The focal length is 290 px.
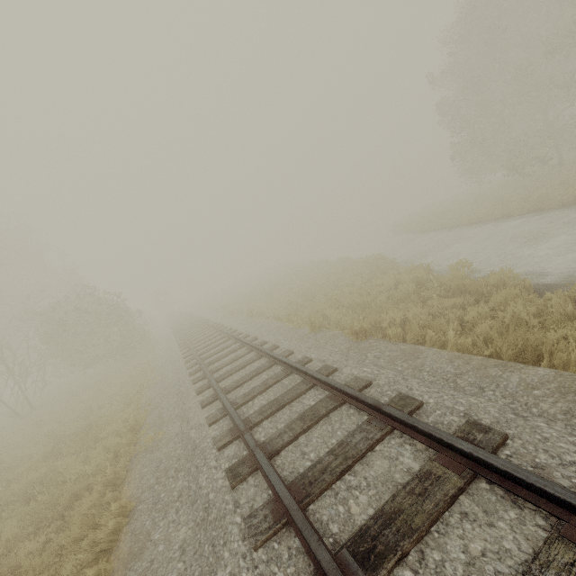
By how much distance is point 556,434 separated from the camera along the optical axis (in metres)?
2.67

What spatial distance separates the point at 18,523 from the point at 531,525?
849 centimetres

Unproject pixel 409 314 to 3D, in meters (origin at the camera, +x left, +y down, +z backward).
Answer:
(-3.02, 0.66, -7.13)

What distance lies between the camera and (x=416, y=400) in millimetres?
3742

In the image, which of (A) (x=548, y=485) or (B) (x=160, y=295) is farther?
(B) (x=160, y=295)

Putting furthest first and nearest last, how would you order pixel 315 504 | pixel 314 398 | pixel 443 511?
1. pixel 314 398
2. pixel 315 504
3. pixel 443 511

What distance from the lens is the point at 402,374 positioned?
4.74 metres

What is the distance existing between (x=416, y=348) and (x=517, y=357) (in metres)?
1.51

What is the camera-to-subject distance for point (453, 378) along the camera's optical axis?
13.7ft

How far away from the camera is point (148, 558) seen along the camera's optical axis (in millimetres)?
3393

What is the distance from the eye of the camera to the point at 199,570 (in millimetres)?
2992

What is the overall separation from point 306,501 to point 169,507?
7.64 ft

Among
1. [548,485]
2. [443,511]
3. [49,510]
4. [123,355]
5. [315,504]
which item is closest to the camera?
[548,485]

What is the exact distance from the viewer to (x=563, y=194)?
14047mm

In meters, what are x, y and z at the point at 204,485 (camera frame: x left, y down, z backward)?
(1.16, 2.76, -4.03)

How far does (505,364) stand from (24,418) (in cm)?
2075

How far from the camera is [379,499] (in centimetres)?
274

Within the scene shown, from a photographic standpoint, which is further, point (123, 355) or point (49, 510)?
point (123, 355)

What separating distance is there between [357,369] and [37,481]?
8.19 meters

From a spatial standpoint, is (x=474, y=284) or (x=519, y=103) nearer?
(x=474, y=284)

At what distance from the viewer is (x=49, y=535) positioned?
203 inches

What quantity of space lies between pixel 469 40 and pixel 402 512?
26275 millimetres
